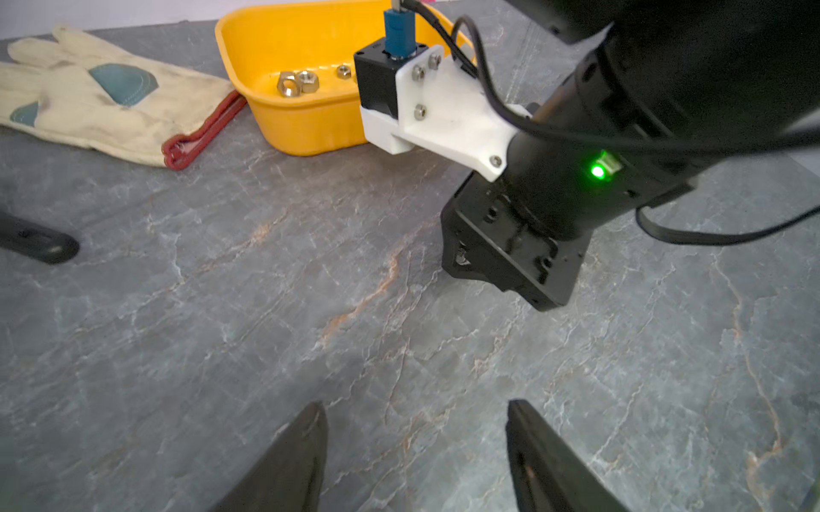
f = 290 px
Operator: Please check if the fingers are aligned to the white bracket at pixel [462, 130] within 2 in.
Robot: nope
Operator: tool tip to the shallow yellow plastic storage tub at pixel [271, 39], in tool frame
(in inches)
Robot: 6.2 left; 5.6 up; 12.7 forward
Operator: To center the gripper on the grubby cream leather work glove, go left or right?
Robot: left
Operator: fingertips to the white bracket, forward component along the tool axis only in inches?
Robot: 3.9
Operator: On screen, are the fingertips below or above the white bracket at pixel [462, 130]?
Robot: below
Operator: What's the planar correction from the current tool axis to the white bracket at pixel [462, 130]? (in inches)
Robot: 1.0 right; 2.9 up
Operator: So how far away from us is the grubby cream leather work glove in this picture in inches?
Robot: 10.6
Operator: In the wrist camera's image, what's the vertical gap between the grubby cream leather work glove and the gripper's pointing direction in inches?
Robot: 3.5 up
